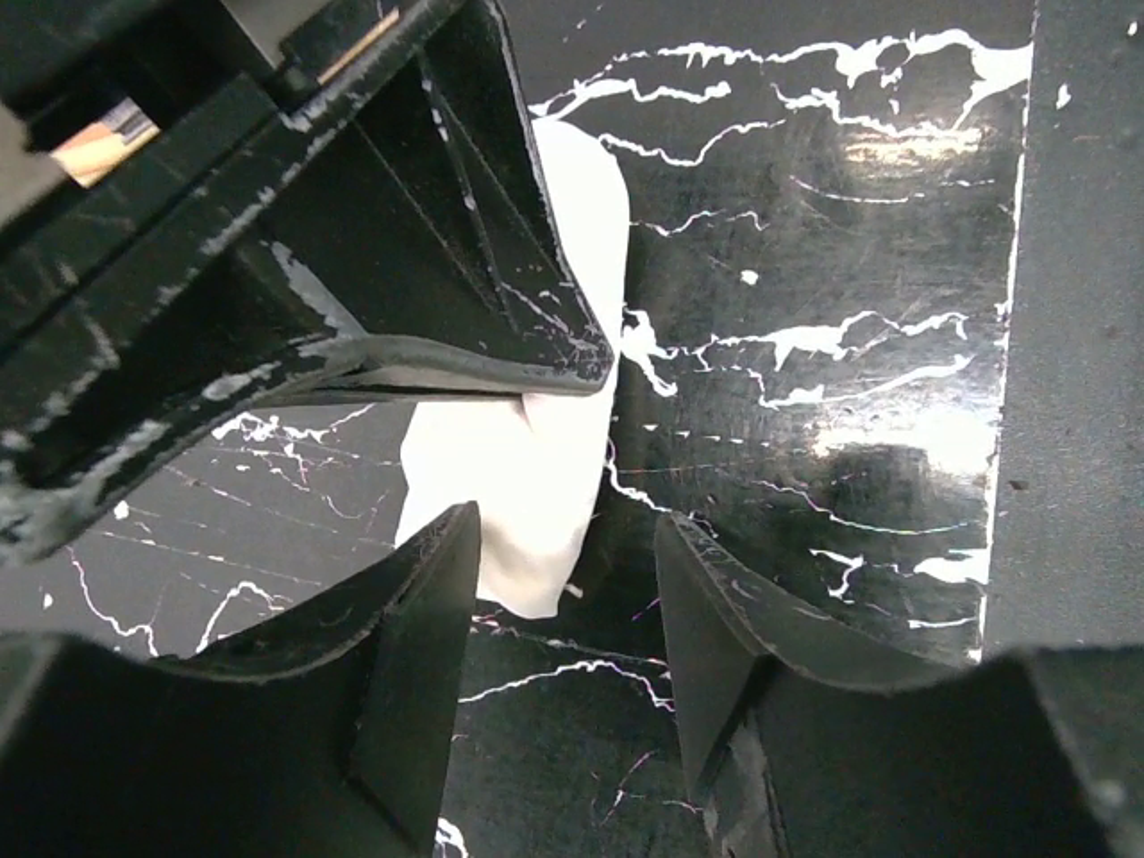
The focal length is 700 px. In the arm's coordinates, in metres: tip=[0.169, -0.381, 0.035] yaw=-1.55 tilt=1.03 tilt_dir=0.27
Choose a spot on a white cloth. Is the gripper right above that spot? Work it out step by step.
White cloth: at (529, 472)
Spot straight below the gripper: (565, 525)
Offset right in the picture ≈ -0.016 m
Offset up in the picture ≈ 0.012 m
Picture right, in the arm's axes = (cos(yaw), sin(yaw)) = (cos(-1.55), sin(-1.55)) = (0.021, -1.000)
Picture up, in the arm's axes = (-sin(yaw), cos(yaw)) = (1.000, 0.021)
Move = offset right × picture right + offset up × picture up = -0.016 × (0.021, -1.000) + 0.012 × (1.000, 0.021) = (0.012, 0.016) m
Target = tip + move = (0.169, -0.381) + (0.012, 0.016) = (0.181, -0.365) m
Distance to move = √(0.012² + 0.016²) = 0.02000 m
Lined up (within 0.02 m)? 0.02000 ≥ 0.02, so no
